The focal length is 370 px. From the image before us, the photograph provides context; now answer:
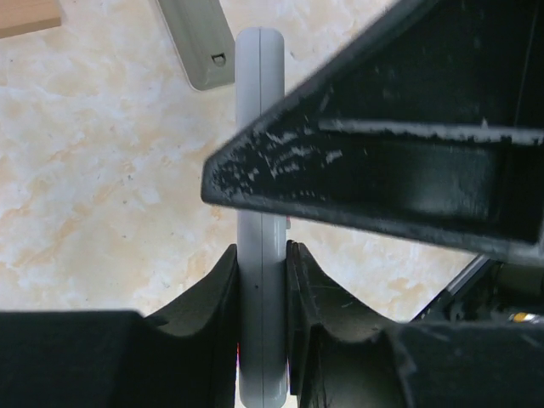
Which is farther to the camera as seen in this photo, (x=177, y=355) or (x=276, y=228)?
(x=276, y=228)

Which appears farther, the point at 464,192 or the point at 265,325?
the point at 265,325

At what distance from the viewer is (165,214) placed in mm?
291

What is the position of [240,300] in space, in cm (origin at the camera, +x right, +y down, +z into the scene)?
(-1.0, 3.1, 11.7)

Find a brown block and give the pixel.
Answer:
[13,15]

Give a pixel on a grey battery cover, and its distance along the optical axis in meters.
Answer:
(195, 43), 0.291 meters

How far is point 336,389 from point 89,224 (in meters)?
0.252

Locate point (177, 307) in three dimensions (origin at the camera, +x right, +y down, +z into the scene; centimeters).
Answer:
(-2.2, 2.4, 8.6)

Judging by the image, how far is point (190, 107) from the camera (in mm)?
307

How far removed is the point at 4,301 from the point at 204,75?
216 mm

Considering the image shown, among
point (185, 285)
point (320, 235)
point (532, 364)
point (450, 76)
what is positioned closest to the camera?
point (532, 364)

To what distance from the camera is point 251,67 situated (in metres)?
0.119

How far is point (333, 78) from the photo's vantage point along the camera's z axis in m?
0.090

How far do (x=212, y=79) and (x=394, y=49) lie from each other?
0.770 ft

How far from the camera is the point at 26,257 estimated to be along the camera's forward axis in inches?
9.78

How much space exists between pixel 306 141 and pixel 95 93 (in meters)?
0.241

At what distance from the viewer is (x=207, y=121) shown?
312mm

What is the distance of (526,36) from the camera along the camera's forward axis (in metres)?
0.078

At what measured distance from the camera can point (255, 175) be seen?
0.319ft
